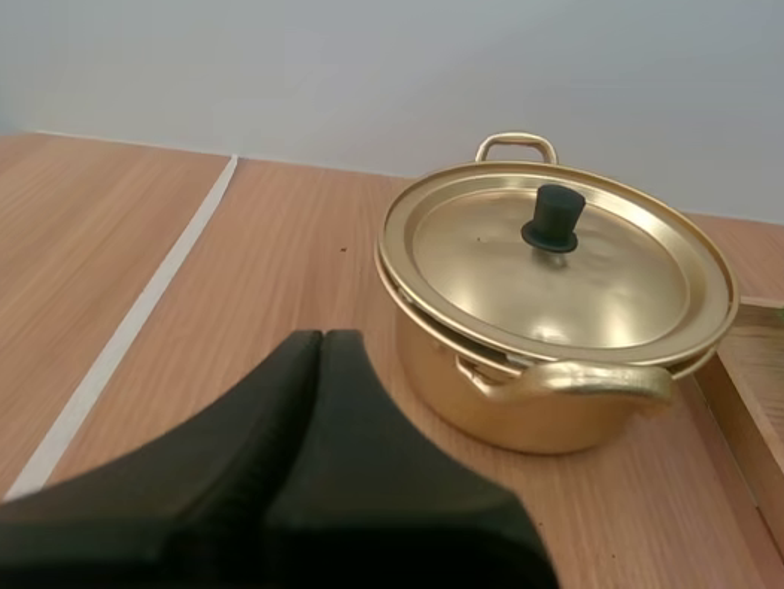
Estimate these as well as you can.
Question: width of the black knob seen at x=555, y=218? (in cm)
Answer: 2.1 cm.

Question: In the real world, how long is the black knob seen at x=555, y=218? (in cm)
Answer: 3.2 cm.

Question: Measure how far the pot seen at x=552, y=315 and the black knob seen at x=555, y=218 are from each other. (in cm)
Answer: 5.0 cm.

